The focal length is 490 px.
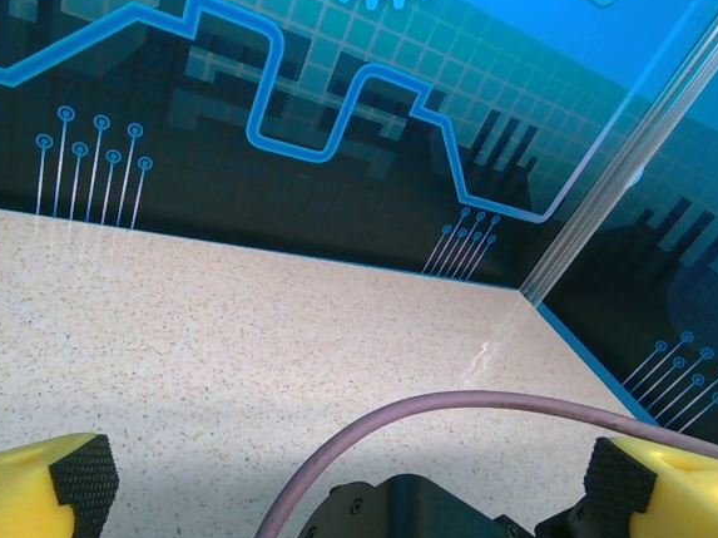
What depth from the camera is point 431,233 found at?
0.86 m

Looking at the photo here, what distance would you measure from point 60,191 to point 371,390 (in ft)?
1.50

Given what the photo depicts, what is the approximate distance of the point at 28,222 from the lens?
559 mm

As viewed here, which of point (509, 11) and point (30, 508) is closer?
point (30, 508)

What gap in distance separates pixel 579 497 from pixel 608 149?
608 mm

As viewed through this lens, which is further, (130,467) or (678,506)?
(130,467)

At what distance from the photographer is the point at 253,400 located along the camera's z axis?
0.48 meters

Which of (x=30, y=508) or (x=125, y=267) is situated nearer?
(x=30, y=508)

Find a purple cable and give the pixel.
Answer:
(444, 400)

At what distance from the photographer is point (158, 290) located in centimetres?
55.5

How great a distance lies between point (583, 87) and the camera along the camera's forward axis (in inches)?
31.06

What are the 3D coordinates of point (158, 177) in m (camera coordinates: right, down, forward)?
(-0.262, -0.119, 0.630)

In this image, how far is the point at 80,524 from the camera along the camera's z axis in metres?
0.08

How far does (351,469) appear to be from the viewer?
0.46 m

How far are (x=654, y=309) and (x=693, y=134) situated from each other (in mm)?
295

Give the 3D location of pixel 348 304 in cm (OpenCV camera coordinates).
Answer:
(-1.5, 5.0, 69.9)

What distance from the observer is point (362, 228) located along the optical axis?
0.80 m

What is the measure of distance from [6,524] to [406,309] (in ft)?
2.30
